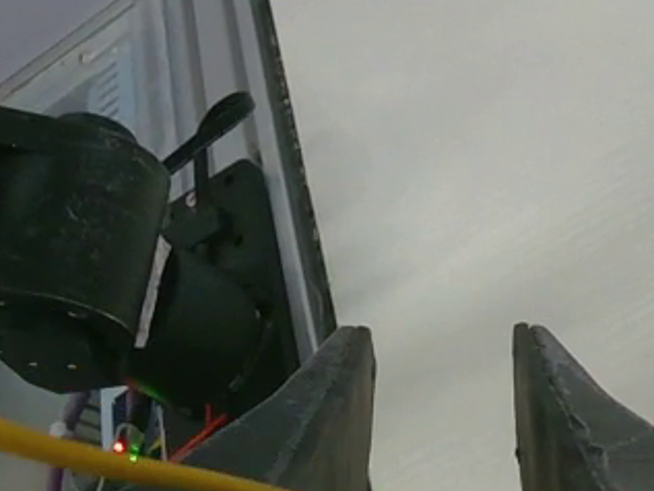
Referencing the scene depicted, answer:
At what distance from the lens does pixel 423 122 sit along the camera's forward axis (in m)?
0.415

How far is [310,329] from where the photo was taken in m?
0.396

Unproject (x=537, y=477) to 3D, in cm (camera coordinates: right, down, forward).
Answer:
(2.8, 3.1, 11.5)

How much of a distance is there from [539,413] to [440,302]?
0.255 m

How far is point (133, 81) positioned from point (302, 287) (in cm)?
22.9

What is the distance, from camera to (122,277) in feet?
1.024

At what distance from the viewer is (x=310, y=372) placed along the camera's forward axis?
12.2 cm

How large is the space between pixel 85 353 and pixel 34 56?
1.333 feet

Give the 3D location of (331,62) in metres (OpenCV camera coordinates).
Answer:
(0.004, -0.096, 0.473)

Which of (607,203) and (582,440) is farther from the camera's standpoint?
(607,203)

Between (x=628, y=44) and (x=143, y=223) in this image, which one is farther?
(x=628, y=44)

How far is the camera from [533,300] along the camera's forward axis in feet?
1.113

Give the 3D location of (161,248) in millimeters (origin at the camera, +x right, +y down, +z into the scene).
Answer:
(-60, 1, 347)

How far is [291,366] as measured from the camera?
0.388m

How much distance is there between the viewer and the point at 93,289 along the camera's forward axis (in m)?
0.302

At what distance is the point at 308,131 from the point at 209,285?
11.9 centimetres

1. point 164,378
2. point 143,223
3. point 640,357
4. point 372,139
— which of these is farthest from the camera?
point 372,139

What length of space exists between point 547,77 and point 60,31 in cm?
39.5

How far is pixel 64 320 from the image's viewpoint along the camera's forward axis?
306 mm

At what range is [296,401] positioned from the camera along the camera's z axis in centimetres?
10.9

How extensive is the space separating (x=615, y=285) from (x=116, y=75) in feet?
1.234

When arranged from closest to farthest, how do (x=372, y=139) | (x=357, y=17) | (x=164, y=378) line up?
(x=164, y=378) < (x=372, y=139) < (x=357, y=17)

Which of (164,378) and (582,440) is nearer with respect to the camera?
(582,440)
